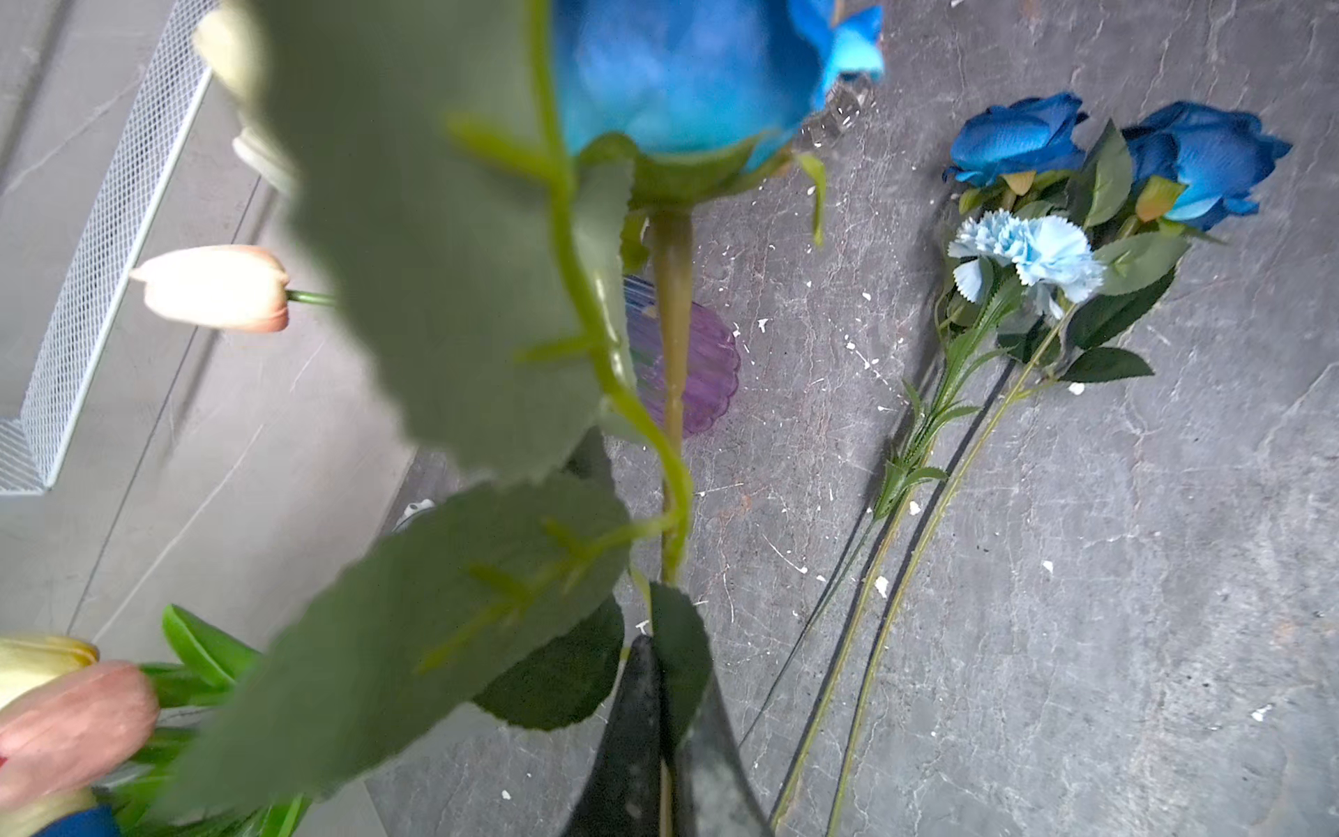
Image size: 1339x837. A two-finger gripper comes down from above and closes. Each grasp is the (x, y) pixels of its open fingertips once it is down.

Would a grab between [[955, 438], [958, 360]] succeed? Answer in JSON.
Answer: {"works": false, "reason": "too_narrow"}

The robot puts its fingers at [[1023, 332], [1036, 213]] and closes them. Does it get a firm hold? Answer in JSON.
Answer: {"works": true}

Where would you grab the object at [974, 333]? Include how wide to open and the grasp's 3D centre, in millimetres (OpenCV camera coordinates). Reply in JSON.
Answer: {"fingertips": [[915, 393], [1002, 405]], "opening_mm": 48, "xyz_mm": [183, -1, 298]}

